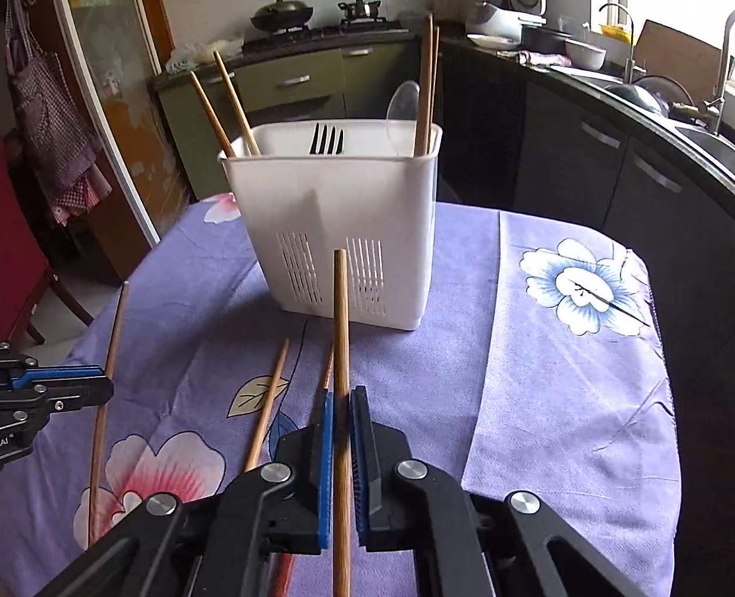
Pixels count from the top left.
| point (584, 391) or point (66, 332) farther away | point (66, 332) |
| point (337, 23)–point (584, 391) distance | 226 cm |
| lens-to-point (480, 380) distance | 27 cm |
